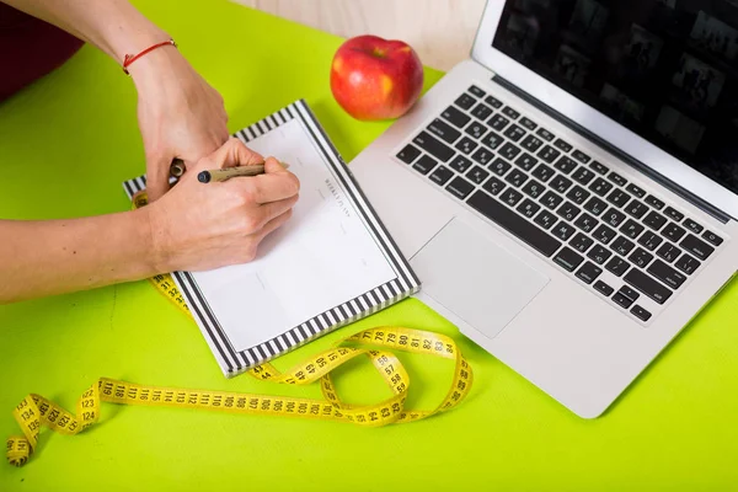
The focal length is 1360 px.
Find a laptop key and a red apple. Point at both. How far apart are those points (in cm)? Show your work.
Laptop key: pixel (514, 224), depth ≈ 112.2 cm
Red apple: pixel (375, 78), depth ≈ 116.1 cm
Difference across the image ≈ 17.0 cm
Depth difference = 116.1 - 112.2 = 3.9 cm
Distance = √(difference across the image² + depth difference²) = √(17.0² + 3.9²) = 17.4 cm
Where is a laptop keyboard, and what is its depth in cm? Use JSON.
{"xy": [561, 202], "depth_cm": 112.3}
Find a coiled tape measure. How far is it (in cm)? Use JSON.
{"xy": [266, 370], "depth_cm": 108.4}
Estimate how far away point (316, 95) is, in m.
1.231
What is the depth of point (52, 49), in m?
1.222
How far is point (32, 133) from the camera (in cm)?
121.0
